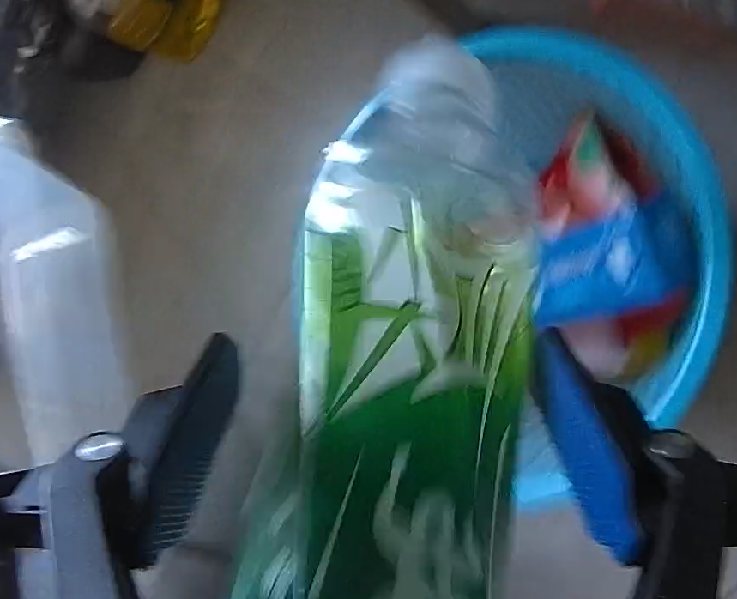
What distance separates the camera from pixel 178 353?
829 millimetres

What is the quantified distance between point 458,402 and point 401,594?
0.040m

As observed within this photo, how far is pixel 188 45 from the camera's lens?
88.2 centimetres

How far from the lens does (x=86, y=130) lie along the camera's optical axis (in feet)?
4.037

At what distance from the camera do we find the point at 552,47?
9.47 inches

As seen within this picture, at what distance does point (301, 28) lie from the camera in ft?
2.337

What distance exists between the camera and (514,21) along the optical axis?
0.489 metres

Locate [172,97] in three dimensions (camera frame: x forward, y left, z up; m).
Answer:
(0.937, 0.393, 0.385)

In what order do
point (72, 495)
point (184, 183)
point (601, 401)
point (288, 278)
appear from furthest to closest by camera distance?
point (184, 183), point (288, 278), point (601, 401), point (72, 495)

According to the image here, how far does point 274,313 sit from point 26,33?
111.1 cm

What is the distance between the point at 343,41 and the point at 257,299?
1.217 feet

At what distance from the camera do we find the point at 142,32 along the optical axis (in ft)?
2.737

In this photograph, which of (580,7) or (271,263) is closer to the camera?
(580,7)

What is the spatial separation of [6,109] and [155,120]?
26.11 inches

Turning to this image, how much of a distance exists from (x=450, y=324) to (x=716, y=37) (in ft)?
1.459

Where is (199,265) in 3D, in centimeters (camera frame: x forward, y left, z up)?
(81.0, 26.8, 4.8)

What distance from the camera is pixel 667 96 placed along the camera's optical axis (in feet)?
0.703

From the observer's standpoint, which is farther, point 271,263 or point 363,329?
point 271,263

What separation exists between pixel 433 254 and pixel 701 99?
410mm

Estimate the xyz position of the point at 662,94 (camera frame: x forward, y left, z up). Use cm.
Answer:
(21.4, -14.3, 9.5)

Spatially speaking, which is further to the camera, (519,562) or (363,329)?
(519,562)

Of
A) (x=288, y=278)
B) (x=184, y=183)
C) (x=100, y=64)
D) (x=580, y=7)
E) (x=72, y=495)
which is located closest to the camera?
(x=72, y=495)

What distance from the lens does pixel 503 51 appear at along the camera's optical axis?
262 mm
